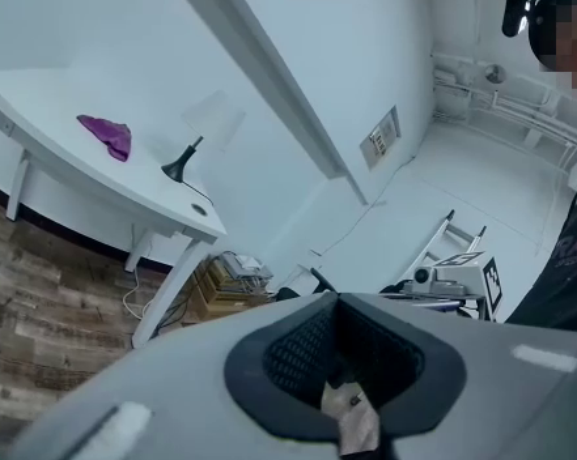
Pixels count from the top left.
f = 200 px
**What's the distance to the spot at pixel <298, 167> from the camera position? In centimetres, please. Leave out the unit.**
142.9

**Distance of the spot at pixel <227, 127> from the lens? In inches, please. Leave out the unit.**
25.9

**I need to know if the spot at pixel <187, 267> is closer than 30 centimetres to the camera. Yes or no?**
No.

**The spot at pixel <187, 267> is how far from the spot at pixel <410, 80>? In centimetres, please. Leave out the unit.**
212.6

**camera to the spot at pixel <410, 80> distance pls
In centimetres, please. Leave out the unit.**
124.4

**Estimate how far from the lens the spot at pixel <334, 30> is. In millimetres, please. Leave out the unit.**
739

